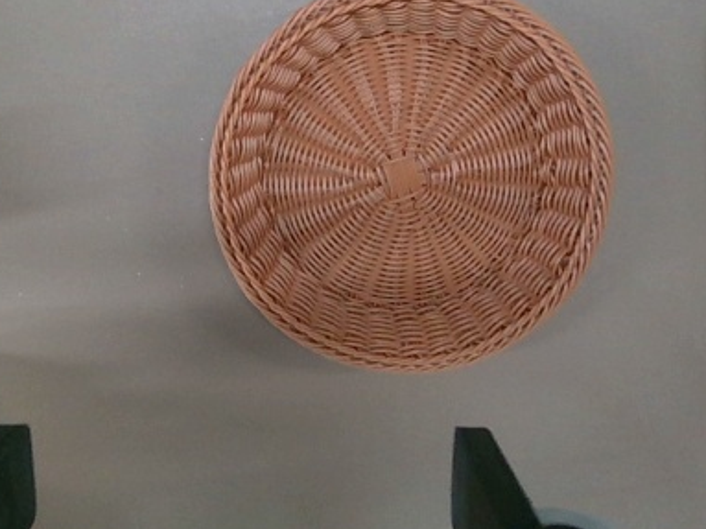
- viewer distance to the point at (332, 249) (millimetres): 576
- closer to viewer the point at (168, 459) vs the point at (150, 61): point at (150, 61)
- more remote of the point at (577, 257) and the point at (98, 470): point at (98, 470)
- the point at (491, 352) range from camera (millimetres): 558
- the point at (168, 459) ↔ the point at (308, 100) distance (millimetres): 338
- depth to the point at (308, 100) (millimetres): 543
